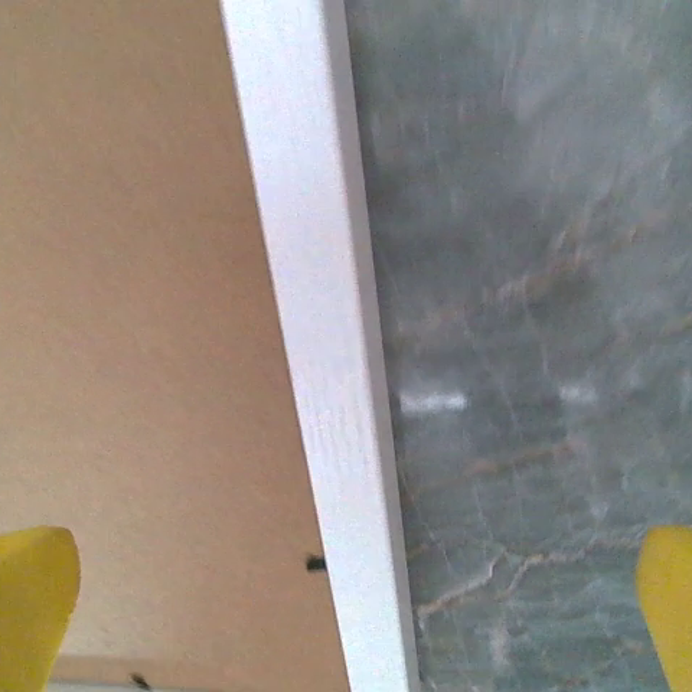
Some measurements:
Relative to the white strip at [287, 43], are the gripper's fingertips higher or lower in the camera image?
Lower.
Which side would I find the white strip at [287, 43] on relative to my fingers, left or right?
Left.
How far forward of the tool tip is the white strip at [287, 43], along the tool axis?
5.7cm.
